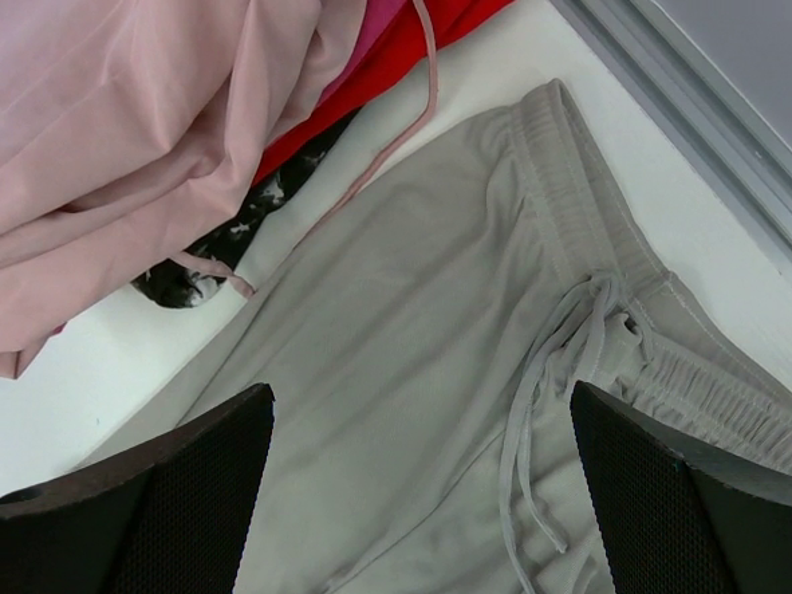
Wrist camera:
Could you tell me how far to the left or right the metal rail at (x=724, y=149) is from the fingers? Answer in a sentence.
Seen from the wrist camera, the metal rail at (x=724, y=149) is offset from the fingertips by 19.0 centimetres to the right.
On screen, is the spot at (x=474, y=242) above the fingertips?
Yes.
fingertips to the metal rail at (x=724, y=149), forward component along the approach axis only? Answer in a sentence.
The remaining forward travel before the fingers are even with the metal rail at (x=724, y=149) is 21.1 centimetres.
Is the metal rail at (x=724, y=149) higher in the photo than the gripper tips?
Yes.
